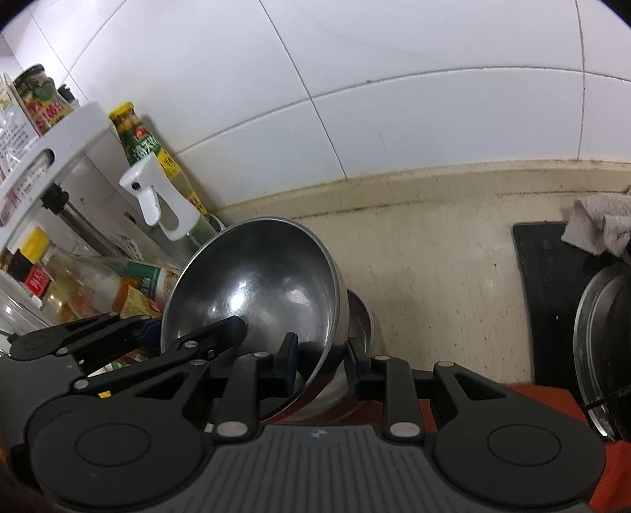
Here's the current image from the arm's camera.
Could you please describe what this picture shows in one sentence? A black two-fingered gripper is over a kitchen counter with metal bowls, a rack of jars and bottles, and part of a black cooktop, against a white tiled wall.
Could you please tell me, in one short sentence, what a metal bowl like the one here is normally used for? It is normally used for mixing or holding food.
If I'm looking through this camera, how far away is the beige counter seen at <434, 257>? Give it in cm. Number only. 31.5
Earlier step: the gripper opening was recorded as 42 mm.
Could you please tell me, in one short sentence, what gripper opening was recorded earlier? The recorded gripper opening was 42 mm.
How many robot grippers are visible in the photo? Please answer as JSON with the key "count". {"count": 1}
